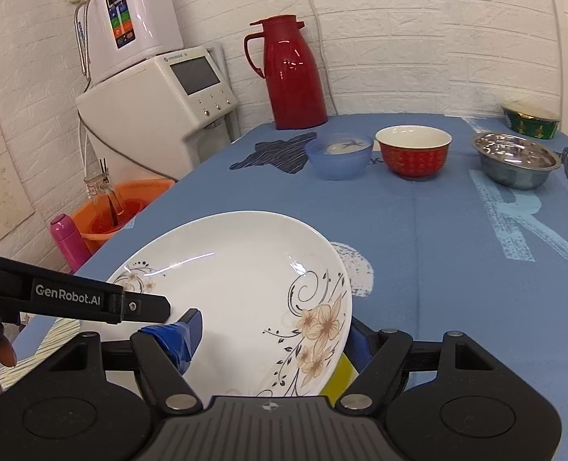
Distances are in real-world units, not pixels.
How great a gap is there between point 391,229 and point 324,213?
0.086m

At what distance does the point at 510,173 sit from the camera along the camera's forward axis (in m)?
0.300

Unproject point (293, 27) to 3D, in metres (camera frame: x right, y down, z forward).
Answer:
(0.028, -0.494, 0.604)

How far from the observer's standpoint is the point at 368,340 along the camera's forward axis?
0.097 metres

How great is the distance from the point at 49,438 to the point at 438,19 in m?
0.859

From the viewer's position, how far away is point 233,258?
7.74 inches

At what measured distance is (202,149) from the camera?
0.790 metres

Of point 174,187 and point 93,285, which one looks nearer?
point 93,285

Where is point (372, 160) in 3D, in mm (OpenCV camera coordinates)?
(142, -113, 459)

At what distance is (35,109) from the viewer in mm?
652

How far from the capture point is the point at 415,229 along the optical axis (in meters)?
0.291

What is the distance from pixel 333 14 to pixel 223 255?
727mm

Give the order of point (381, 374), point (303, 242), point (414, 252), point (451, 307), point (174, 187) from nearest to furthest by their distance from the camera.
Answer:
point (381, 374)
point (303, 242)
point (451, 307)
point (414, 252)
point (174, 187)

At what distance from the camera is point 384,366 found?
0.232 feet

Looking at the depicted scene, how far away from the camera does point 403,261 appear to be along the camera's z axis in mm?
258

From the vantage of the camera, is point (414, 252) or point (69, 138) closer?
point (414, 252)

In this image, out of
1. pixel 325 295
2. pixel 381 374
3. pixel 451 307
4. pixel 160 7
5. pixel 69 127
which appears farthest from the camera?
pixel 69 127

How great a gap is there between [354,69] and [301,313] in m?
0.730

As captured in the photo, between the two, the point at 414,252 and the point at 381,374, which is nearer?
the point at 381,374

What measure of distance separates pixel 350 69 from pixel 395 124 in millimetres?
207

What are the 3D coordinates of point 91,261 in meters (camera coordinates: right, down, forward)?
(-0.280, 0.043, 0.371)

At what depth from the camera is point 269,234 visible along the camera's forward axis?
0.188 m

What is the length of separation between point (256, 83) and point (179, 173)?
0.344m
